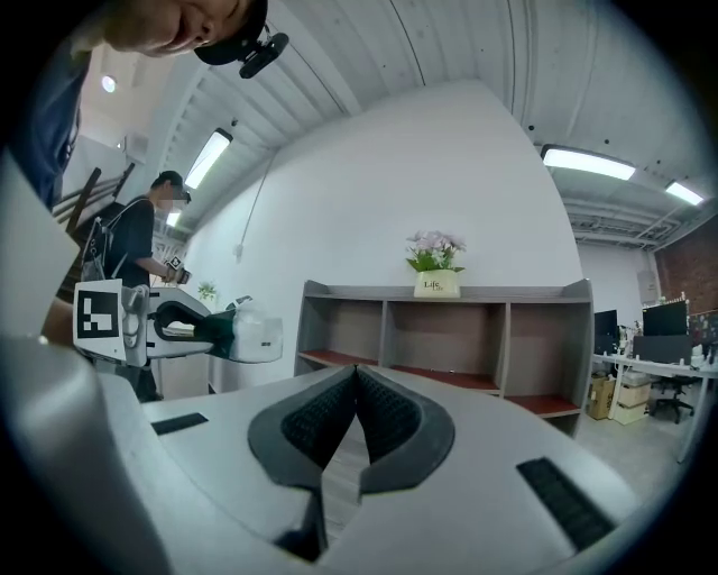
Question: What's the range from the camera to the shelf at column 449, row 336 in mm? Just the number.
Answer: 449

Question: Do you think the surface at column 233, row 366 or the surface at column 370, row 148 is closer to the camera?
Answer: surface at column 370, row 148

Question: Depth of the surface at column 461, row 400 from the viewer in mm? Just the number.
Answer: 63

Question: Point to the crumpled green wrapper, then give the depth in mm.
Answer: no crumpled green wrapper visible

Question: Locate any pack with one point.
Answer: column 252, row 334

